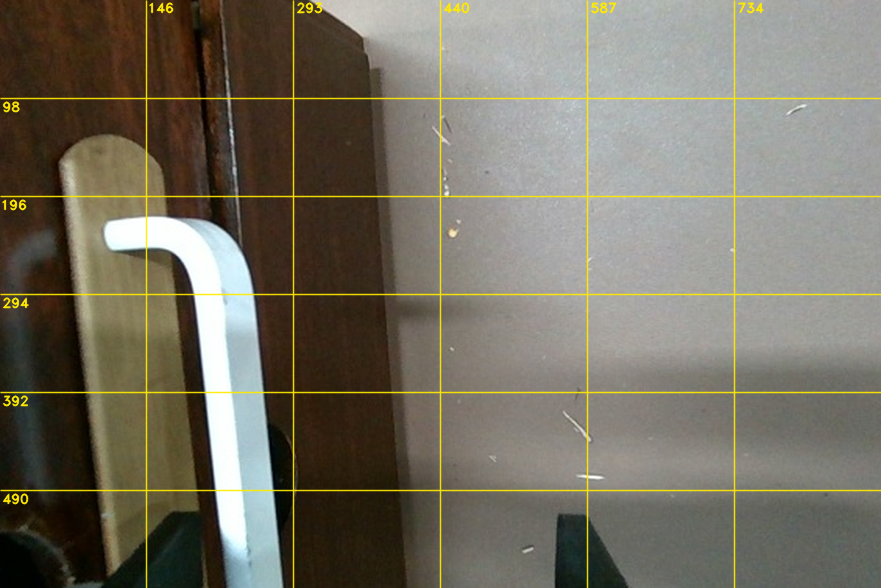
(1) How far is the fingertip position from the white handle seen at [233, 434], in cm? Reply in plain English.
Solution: The white handle seen at [233, 434] is 5.3 cm away.
